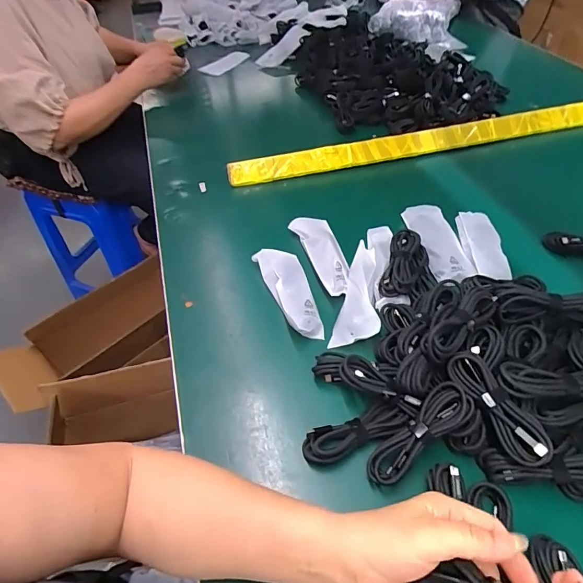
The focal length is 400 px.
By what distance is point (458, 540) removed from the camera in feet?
0.811

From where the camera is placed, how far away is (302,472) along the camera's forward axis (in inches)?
15.09

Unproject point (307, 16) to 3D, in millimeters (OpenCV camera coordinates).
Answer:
(44, -756, 1113)

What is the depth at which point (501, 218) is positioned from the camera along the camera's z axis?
779 mm

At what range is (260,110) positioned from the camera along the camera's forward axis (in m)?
1.038

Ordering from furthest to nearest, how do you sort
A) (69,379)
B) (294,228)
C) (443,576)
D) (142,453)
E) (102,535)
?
(69,379) > (294,228) > (142,453) > (102,535) > (443,576)

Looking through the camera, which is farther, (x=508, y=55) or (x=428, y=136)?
(x=508, y=55)

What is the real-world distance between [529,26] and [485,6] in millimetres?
239

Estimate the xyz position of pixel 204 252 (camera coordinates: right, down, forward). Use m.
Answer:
(-0.129, -0.058, 0.601)

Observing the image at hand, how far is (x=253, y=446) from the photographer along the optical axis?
401 millimetres

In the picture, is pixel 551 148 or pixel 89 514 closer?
pixel 89 514

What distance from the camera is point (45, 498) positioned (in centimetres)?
25.0

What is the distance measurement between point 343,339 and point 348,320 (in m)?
0.023

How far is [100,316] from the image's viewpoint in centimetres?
108.7

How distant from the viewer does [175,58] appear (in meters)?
0.921

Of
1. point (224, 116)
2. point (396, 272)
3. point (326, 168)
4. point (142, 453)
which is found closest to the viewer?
point (142, 453)

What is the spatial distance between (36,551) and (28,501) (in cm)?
3.2

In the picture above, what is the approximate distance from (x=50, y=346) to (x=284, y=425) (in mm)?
885

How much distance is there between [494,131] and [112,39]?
3.147ft

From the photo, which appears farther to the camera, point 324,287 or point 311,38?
point 311,38

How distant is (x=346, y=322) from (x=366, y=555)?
0.250 meters

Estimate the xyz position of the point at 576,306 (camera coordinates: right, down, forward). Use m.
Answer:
(0.288, 0.016, 0.408)

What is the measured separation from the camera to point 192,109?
997mm
